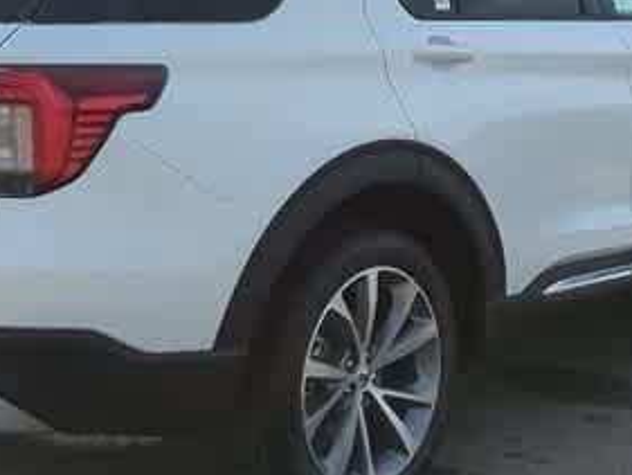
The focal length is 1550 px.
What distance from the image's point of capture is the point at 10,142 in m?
3.39

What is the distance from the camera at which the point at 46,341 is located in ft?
11.3

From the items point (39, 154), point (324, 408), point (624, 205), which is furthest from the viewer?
point (624, 205)

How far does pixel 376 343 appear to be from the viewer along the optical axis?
4239 mm

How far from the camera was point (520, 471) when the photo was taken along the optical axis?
4.66m

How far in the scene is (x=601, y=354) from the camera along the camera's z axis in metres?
5.96

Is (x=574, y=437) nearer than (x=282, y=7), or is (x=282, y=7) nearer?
(x=282, y=7)

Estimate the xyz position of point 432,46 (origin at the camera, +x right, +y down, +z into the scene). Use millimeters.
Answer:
(316, -516, 4178)

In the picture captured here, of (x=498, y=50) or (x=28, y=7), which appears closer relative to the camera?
(x=28, y=7)

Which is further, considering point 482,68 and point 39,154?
point 482,68

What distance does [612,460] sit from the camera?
187 inches

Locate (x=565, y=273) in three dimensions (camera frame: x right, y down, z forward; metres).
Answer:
(0.76, 0.11, 4.75)

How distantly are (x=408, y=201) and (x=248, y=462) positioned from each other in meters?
0.84

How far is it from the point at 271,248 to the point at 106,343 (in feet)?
1.55

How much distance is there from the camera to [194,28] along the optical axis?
11.9 feet

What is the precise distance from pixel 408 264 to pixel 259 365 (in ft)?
1.85

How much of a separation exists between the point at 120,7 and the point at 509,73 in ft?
4.38

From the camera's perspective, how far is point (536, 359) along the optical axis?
5.90 meters

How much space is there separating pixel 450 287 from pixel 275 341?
834 mm

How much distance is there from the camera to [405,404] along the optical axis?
14.4 feet

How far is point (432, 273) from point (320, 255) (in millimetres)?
446

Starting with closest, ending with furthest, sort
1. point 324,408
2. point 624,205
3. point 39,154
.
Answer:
point 39,154 → point 324,408 → point 624,205

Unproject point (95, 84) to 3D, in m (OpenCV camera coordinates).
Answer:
(-0.49, -0.34, 3.41)
